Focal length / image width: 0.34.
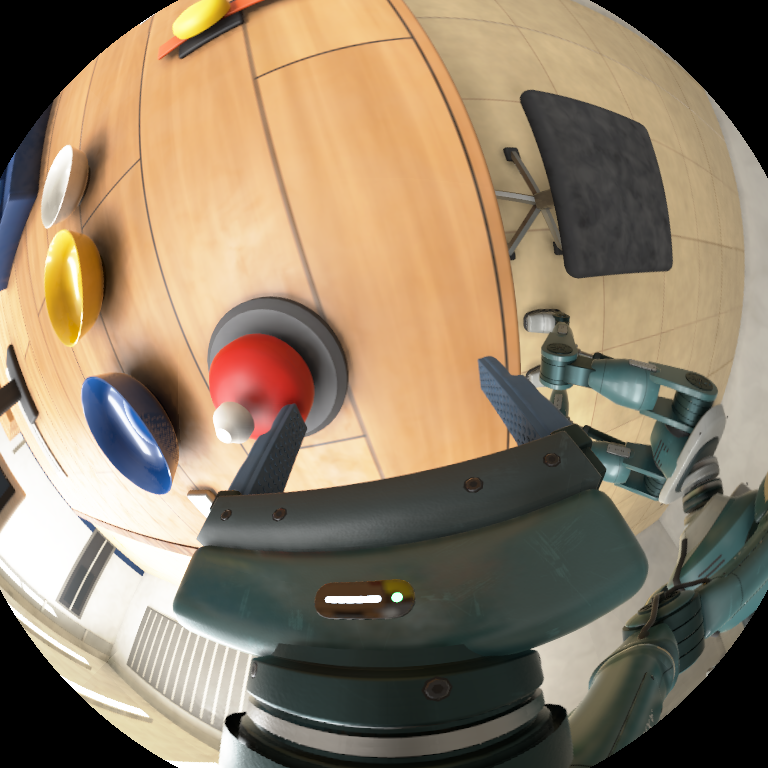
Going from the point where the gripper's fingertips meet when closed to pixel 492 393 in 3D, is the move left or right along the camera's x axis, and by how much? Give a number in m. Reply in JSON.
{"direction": "right", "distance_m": 0.054}

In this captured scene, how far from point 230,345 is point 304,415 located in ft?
0.225

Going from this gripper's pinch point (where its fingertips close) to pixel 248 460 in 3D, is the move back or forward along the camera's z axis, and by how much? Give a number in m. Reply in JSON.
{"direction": "back", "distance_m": 0.043}

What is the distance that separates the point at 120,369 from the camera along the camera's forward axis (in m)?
0.196

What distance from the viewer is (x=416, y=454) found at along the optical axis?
23.9 centimetres

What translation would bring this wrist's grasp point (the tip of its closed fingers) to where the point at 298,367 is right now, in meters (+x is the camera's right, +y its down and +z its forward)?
(-0.056, -0.018, 0.008)

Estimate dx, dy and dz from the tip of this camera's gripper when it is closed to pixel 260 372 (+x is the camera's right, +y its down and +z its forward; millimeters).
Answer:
(-76, -14, -7)

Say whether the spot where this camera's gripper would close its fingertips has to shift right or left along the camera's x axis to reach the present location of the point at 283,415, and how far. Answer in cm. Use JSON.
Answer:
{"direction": "left", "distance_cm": 5.9}

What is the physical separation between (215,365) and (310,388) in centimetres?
6.8

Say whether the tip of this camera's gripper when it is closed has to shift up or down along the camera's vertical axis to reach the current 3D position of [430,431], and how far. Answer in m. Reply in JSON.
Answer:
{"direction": "down", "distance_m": 0.035}

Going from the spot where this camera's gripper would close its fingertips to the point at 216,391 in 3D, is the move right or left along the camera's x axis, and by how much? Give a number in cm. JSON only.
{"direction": "left", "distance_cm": 11.3}

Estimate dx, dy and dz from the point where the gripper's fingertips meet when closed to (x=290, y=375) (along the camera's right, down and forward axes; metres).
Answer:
(-0.059, -0.012, 0.002)

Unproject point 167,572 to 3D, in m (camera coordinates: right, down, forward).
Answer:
(-4.245, 3.696, 2.915)

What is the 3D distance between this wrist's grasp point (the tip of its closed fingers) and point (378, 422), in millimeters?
75

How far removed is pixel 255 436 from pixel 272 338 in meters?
0.069

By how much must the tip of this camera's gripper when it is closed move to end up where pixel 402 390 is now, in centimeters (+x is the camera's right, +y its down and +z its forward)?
(1.3, -0.2, 5.6)

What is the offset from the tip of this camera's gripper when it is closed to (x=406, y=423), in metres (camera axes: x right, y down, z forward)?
(0.017, 0.027, 0.070)

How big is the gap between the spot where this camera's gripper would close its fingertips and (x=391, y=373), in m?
0.052

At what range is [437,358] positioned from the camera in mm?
196

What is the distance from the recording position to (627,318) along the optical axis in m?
0.913
